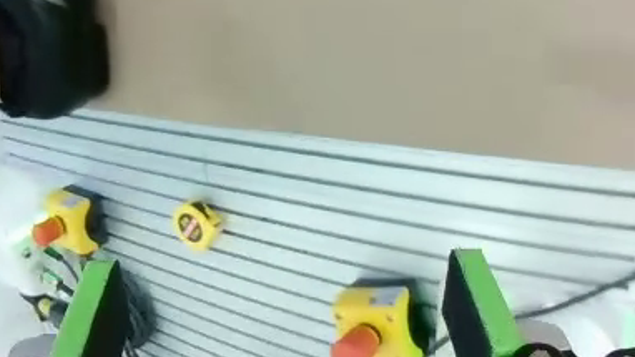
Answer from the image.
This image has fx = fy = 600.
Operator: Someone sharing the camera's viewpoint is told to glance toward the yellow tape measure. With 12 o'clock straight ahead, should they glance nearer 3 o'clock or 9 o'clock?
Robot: 9 o'clock
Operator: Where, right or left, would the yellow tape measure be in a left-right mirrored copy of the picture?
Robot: right
